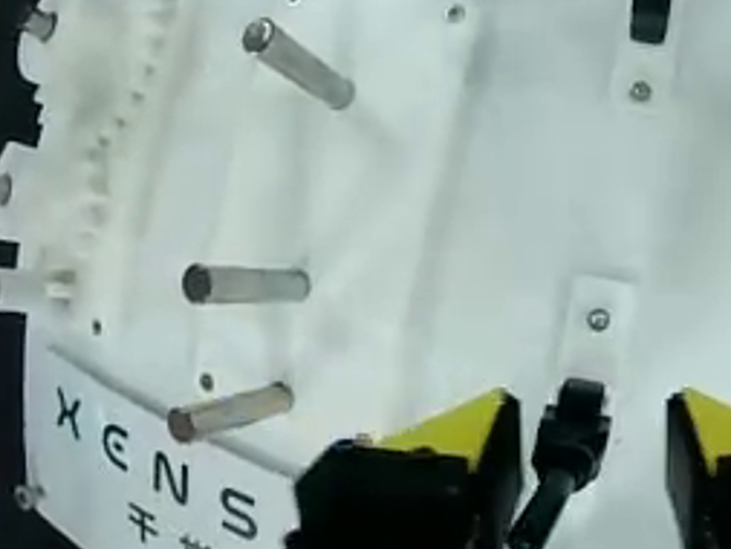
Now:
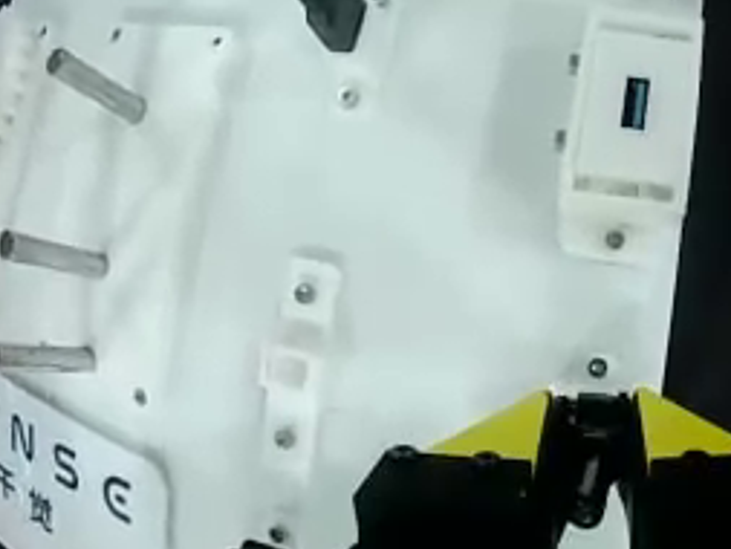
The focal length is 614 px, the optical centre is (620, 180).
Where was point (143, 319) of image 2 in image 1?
[365, 350]
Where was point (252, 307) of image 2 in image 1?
[519, 334]
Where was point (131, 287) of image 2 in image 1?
[346, 312]
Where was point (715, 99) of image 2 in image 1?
out of view
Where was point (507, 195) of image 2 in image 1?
out of view
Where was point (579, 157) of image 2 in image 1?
out of view
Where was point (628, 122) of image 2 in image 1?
out of view
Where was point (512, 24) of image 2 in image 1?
out of view
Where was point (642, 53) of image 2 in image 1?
out of view
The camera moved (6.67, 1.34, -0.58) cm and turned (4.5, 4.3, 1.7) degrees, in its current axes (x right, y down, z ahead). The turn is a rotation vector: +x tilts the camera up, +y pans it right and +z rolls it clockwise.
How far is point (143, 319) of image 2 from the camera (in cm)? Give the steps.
Same point in image 1: (365, 350)
Lens distortion: too large to triangulate
Depth by eye: about 13.4 cm
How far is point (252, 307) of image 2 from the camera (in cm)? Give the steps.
Same point in image 1: (519, 334)
Lens distortion: too large to triangulate
Depth by eye: about 14.3 cm
